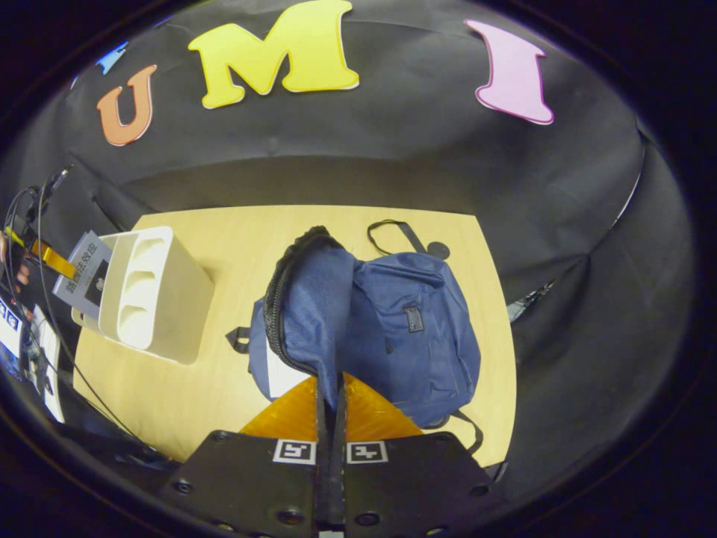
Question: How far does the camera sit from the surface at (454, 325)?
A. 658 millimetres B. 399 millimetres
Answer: B

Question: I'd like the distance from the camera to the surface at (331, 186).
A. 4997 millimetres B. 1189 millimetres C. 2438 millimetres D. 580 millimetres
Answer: D

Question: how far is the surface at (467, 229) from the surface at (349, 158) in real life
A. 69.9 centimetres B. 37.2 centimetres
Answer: B

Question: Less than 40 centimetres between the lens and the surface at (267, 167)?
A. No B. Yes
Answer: A

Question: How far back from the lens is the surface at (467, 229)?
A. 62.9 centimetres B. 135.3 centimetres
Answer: A

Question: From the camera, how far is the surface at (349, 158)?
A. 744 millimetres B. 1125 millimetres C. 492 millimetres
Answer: C

